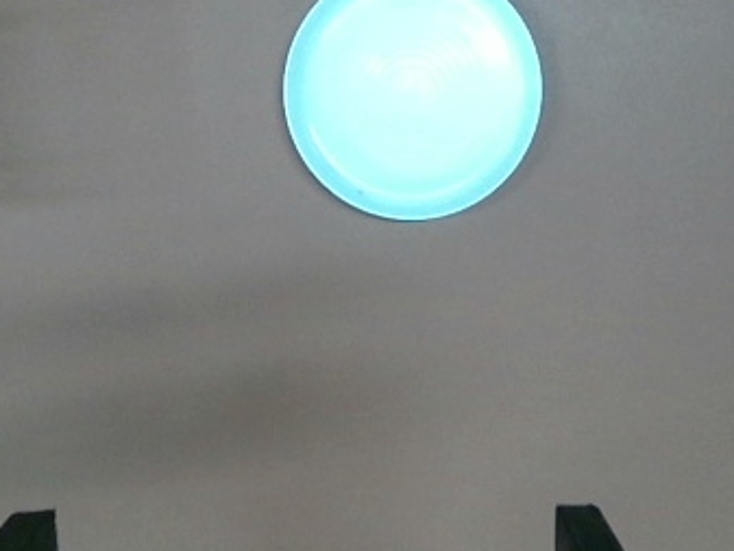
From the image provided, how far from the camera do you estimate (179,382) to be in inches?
25.67

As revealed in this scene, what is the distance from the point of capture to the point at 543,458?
0.66 m

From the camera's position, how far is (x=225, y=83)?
24.09 inches

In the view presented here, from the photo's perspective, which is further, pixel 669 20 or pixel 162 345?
pixel 162 345

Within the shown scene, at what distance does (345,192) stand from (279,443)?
0.20 metres

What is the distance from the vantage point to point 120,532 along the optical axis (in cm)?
67.4

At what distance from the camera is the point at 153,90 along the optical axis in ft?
2.01

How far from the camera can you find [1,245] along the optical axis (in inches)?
24.99

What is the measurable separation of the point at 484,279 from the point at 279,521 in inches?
9.74

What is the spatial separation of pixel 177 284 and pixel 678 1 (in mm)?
424

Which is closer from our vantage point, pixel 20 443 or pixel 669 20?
pixel 669 20

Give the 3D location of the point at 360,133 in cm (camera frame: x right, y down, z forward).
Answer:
(-0.5, -10.4, 61.4)

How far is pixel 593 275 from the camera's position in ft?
2.08

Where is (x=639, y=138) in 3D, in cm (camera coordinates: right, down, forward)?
(20.0, -10.1, 61.5)

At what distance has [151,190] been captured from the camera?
2.054ft

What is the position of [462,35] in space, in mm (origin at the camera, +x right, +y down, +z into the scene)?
(69, -174, 600)

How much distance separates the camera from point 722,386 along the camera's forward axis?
647 millimetres

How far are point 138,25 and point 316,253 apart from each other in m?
0.21

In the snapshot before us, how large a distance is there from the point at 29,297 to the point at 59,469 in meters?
0.14

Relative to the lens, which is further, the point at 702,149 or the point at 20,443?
the point at 20,443

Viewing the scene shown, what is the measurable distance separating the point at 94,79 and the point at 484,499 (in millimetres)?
435
